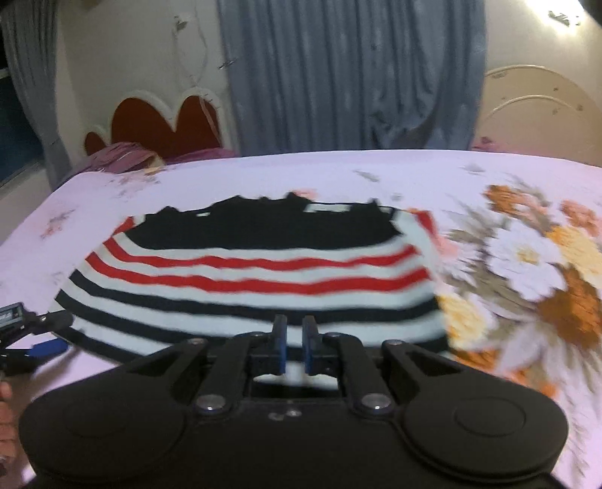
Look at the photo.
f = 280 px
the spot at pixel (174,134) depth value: 166.5 centimeters.
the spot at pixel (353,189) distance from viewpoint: 43.8 centimeters.
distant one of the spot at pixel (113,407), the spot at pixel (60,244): The spot at pixel (60,244).
